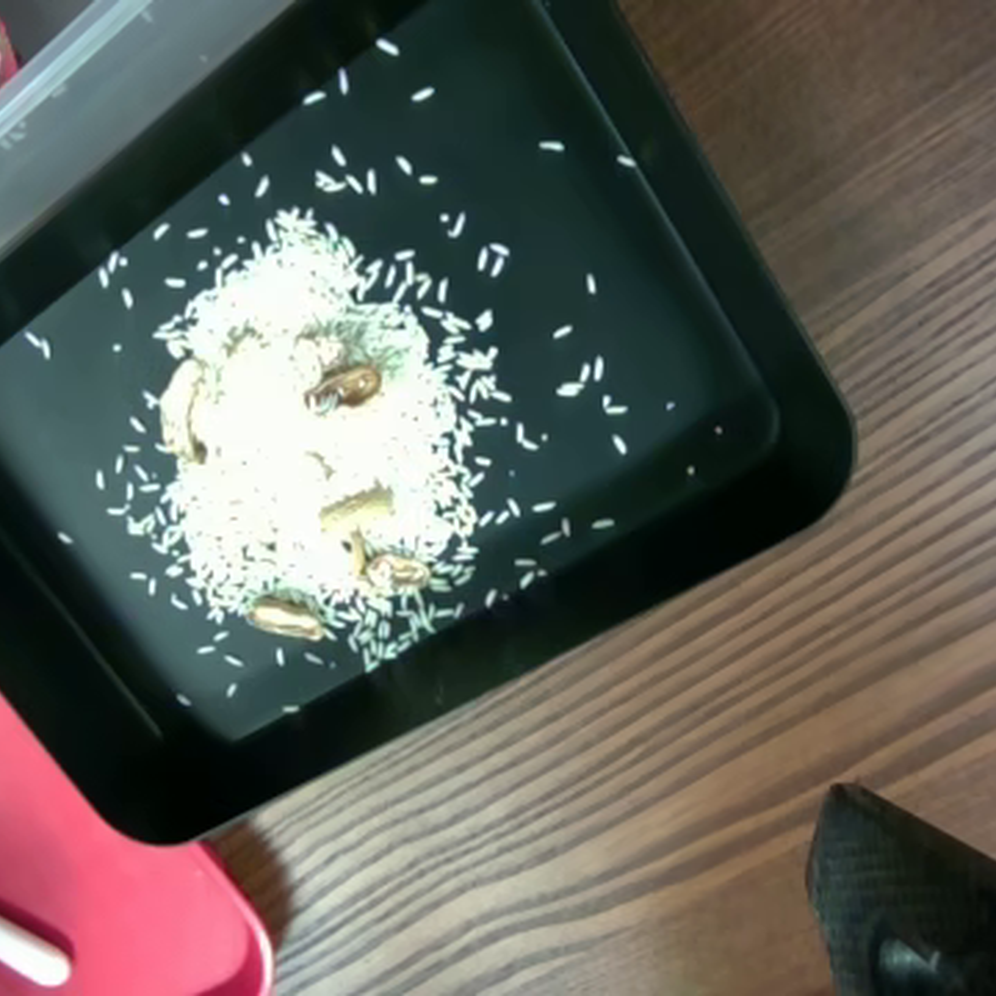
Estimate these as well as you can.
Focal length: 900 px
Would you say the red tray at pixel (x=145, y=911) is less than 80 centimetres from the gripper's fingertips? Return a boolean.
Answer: True
